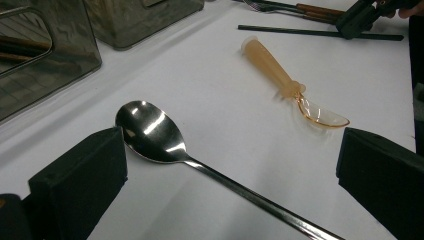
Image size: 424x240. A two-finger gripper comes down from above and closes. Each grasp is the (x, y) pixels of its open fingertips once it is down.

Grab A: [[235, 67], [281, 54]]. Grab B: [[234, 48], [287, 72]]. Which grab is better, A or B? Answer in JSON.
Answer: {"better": "A", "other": "slips"}

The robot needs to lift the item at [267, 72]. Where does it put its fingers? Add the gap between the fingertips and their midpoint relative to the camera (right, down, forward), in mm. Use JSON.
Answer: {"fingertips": [[249, 75], [283, 61]], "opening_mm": 51, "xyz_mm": [57, -53, 220]}

